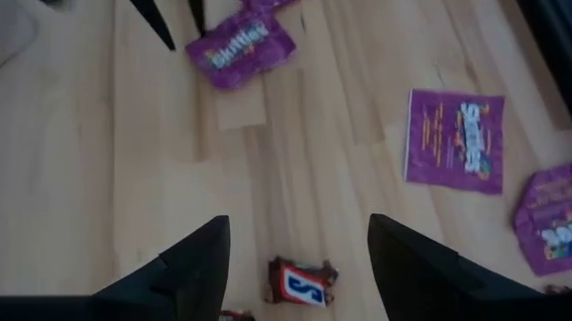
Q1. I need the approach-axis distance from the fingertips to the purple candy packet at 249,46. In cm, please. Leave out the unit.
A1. 21.9

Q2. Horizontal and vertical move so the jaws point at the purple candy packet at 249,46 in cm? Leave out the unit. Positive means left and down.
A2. (+2.2, -6.1)

